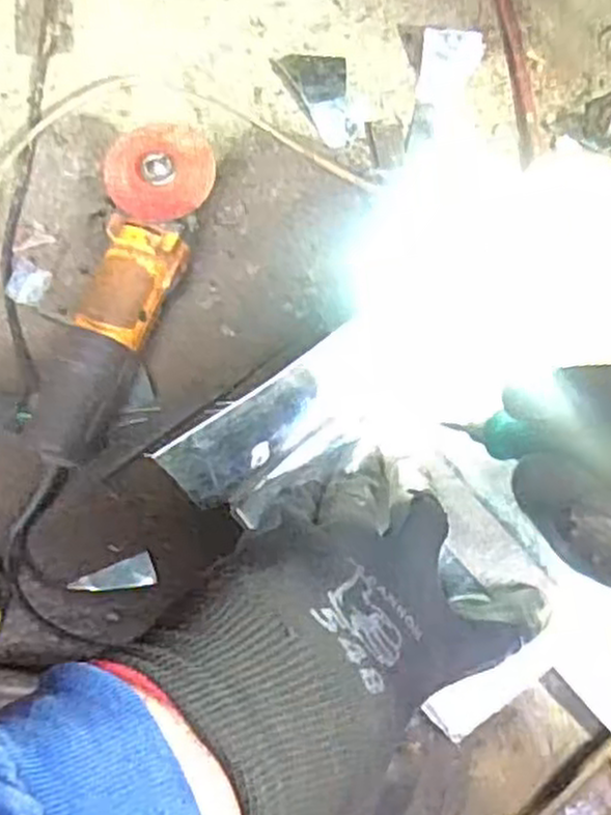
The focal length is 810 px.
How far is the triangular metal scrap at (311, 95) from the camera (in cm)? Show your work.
Edges: (330, 56), (330, 148)
True size: about 8.7 cm
Size in pixels = 148 - 56 = 92 px
Distance = focal length * true size / size in pixels = 810 * 8.7 / 92 = 76.6 cm
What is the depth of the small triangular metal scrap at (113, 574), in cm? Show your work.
Edges: (69, 590), (151, 558)
True size: about 7.2 cm
Size in pixels = sqrt((151 - 69)^2 + (590 - 558)^2) = 88 px
Distance = focal length * true size / size in pixels = 810 * 7.2 / 88 = 66.3 cm
